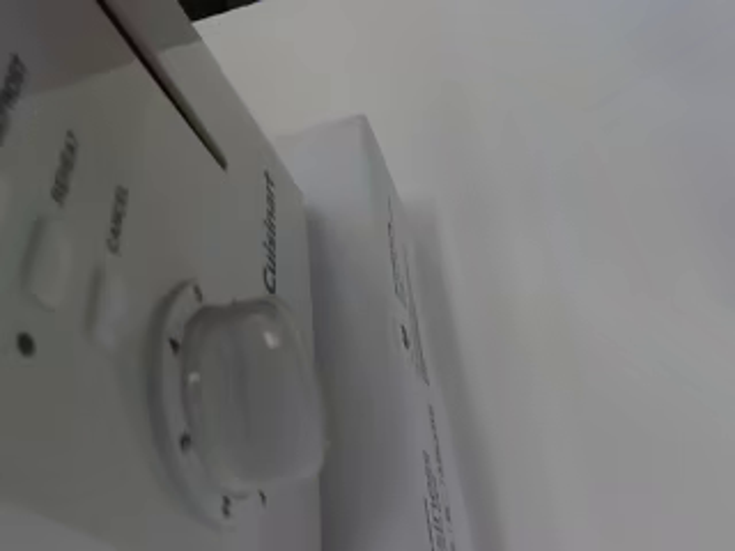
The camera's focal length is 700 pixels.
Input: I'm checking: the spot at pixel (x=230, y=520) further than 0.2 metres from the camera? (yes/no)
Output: no
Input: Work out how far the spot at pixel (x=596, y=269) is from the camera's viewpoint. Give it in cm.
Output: 25.9 centimetres
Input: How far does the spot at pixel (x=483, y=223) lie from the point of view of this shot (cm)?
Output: 28.5 centimetres
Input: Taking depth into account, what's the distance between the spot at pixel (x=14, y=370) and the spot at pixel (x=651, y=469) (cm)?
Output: 18.9 centimetres
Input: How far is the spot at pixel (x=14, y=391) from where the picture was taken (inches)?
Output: 3.4 inches
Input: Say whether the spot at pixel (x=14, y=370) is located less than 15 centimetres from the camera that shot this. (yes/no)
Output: yes
